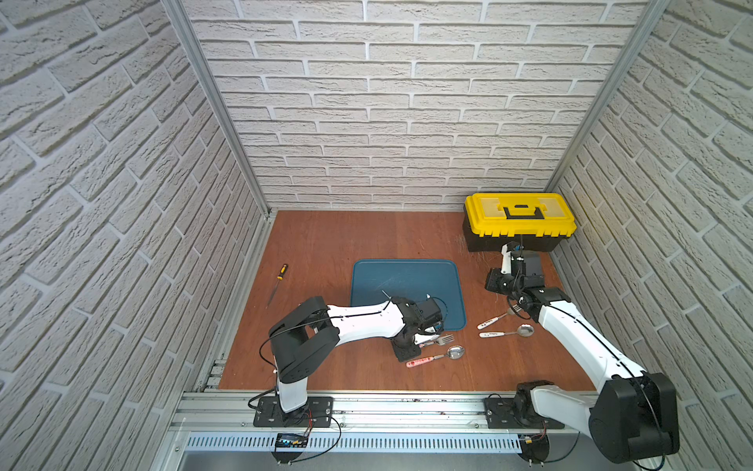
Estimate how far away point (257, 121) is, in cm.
95.9
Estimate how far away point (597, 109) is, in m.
0.888
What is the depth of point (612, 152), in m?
0.851
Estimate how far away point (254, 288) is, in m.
0.997
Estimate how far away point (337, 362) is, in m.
0.845
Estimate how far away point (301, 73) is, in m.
0.841
